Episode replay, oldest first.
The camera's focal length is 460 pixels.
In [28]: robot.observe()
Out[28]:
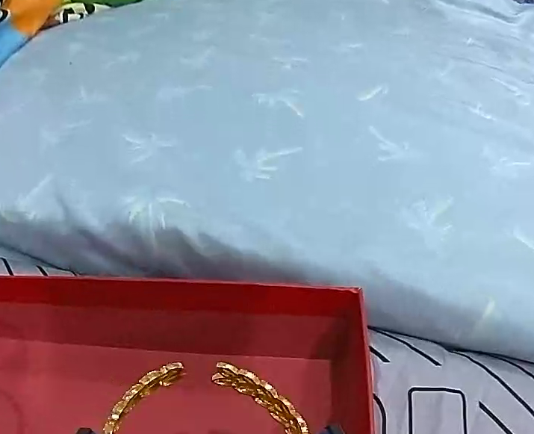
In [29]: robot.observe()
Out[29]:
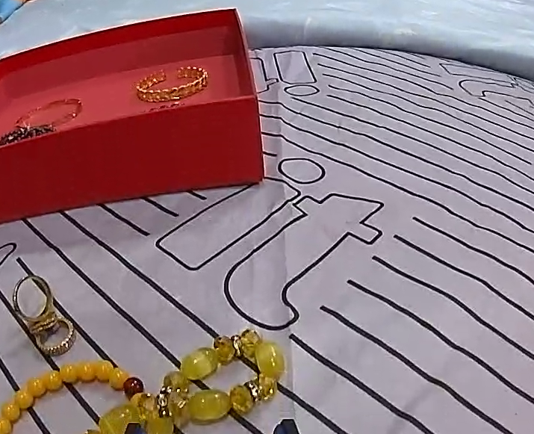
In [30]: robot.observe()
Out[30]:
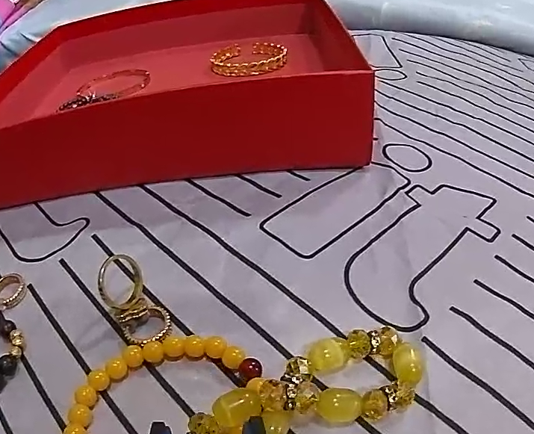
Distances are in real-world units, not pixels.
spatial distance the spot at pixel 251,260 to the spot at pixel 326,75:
8.7 cm
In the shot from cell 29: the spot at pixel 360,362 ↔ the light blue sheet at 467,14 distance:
48.3 cm
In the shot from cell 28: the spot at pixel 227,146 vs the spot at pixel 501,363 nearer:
the spot at pixel 501,363
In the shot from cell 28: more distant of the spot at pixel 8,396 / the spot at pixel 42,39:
the spot at pixel 42,39
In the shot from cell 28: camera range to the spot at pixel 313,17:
57.0 cm
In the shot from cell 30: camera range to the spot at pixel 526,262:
17.3 cm
